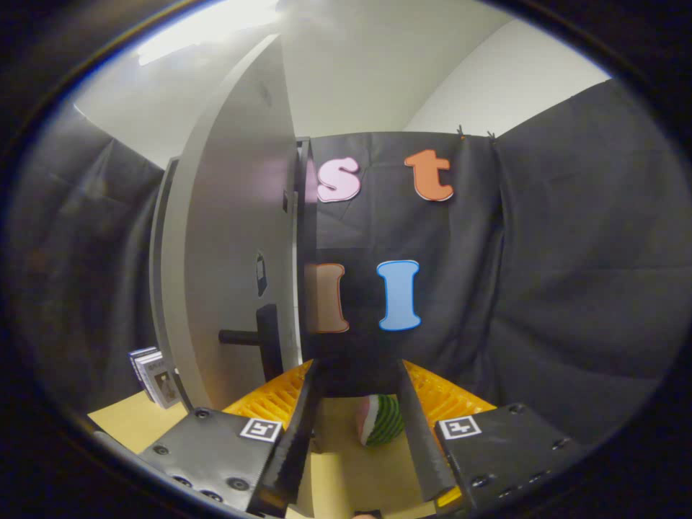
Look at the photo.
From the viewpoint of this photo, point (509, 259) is 73 centimetres away.
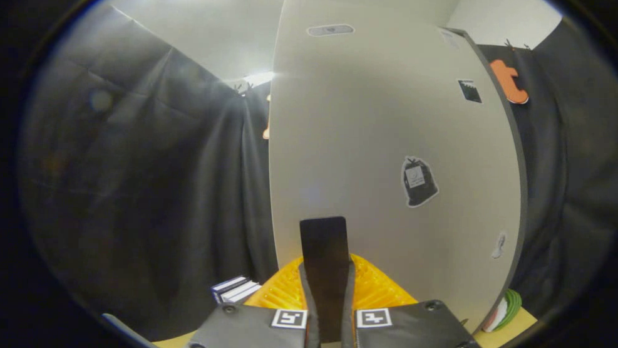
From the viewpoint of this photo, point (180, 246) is 61 centimetres away.
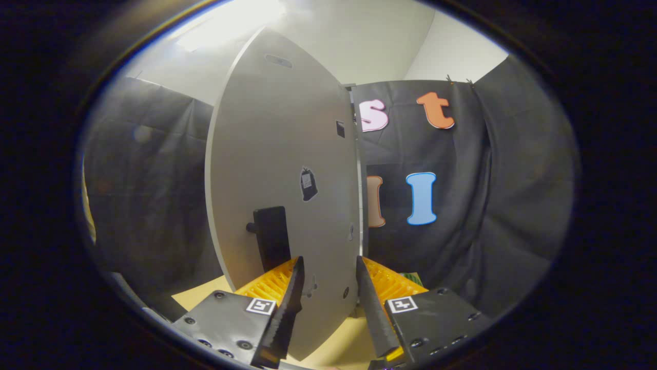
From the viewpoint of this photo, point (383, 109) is 83 centimetres away.
